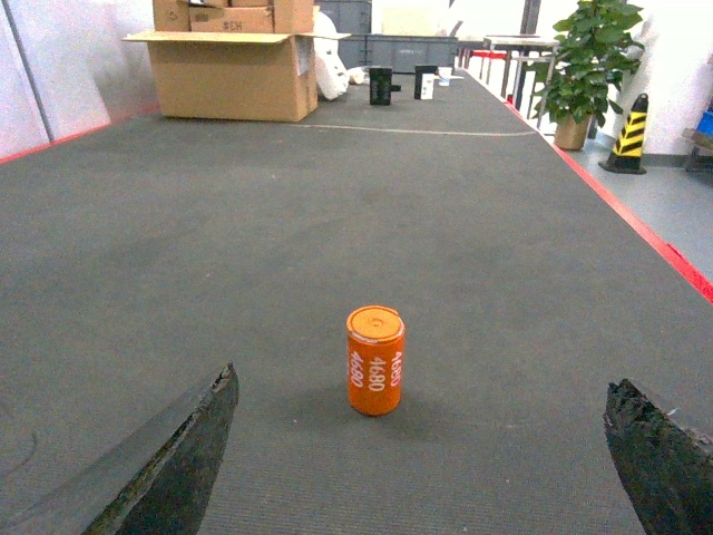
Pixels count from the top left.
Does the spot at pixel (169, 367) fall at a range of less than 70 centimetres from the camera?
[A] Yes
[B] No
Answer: A
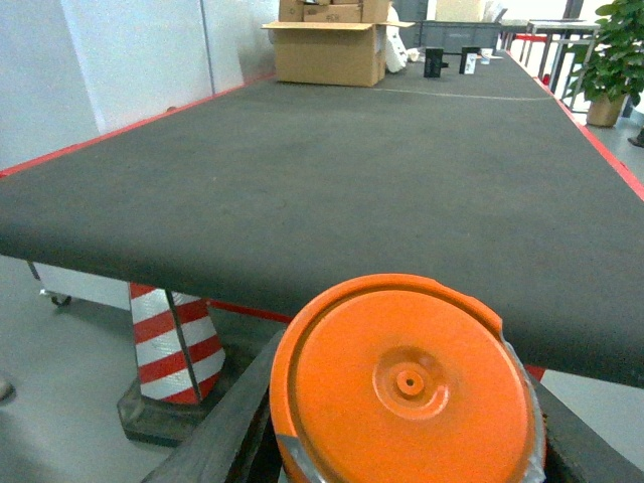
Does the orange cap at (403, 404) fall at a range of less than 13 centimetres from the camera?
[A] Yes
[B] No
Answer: A
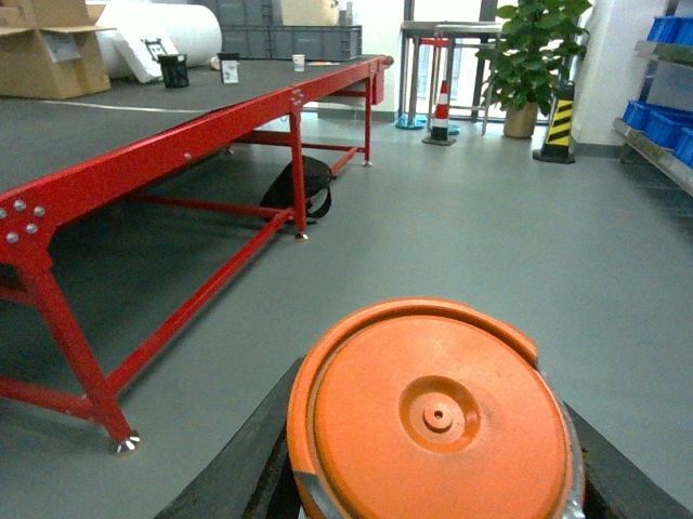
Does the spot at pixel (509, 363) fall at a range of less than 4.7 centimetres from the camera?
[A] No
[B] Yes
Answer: A
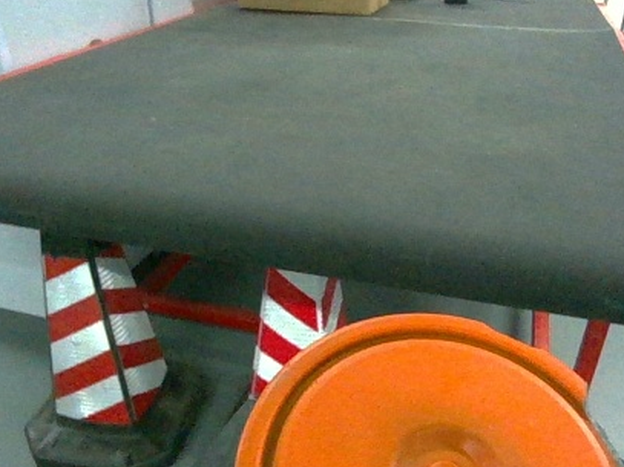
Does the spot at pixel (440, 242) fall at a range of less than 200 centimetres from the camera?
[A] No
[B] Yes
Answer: B
